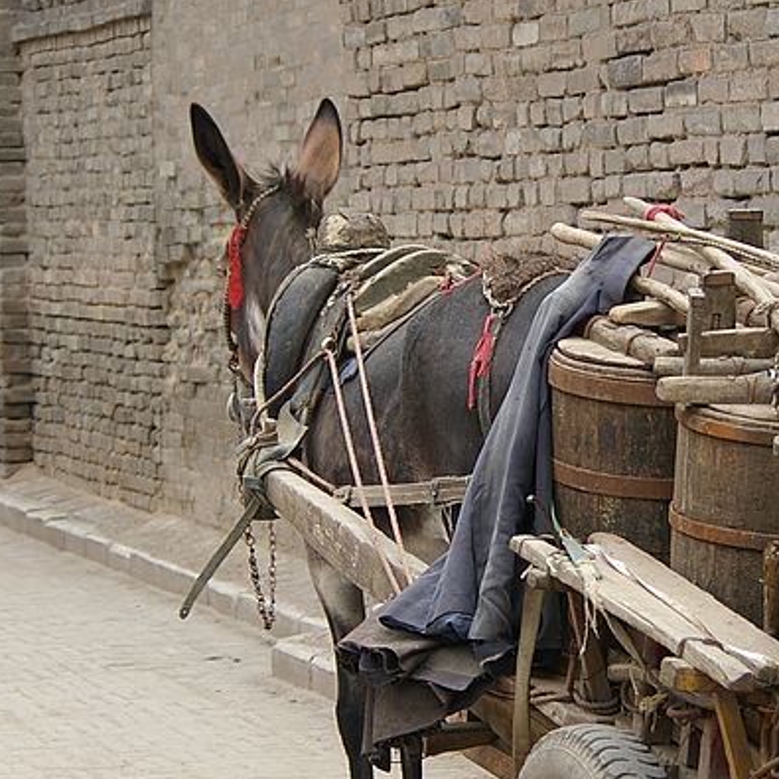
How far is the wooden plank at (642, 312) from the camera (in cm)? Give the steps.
Edge pixels: (608, 313), (683, 314)
Real size: about 17.7 cm
Size in the image = sqrt((683 - 608)^2 + (314 - 313)^2) = 75 px
Focal length: about 2430 px
Depth = focal length * real size / size in the image = 2430 * 17.7 / 75 = 573.5 cm
